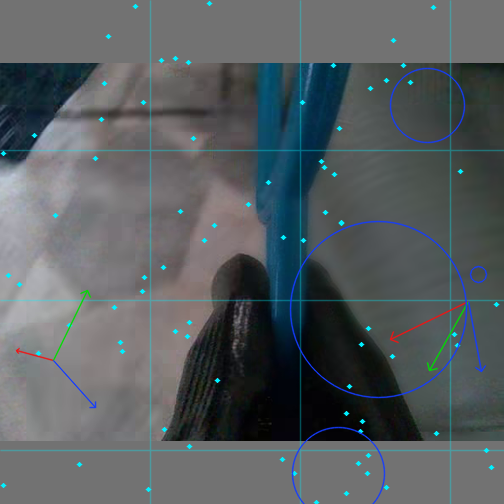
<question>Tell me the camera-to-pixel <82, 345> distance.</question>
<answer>About 0.66 m.</answer>
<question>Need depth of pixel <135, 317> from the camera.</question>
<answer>0.70 m.</answer>
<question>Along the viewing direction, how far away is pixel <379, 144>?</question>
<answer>Depth: 0.49 m.</answer>
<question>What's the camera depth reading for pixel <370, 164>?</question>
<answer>It's about 0.49 m away.</answer>
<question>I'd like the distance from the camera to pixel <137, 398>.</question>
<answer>Pixel <137, 398> sits about 0.63 m away.</answer>
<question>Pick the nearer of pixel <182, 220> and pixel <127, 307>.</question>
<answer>Pretty sure it's pixel <127, 307>.</answer>
